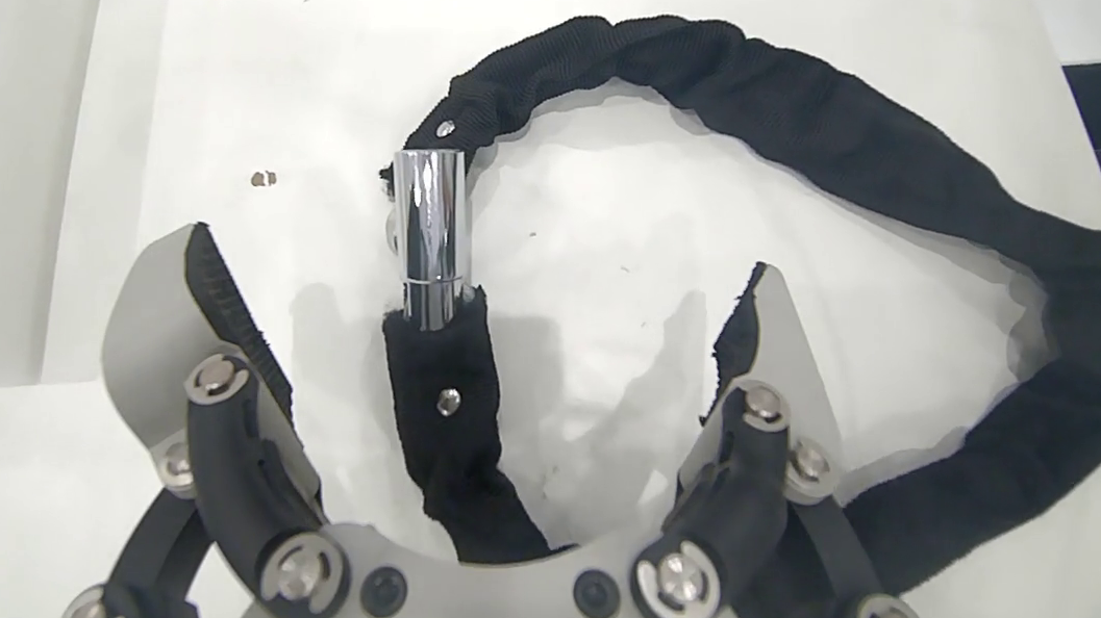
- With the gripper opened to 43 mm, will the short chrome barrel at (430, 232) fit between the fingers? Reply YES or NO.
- YES.
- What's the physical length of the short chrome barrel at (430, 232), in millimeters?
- 47 mm.
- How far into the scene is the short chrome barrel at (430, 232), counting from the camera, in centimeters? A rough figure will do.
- 13 cm.
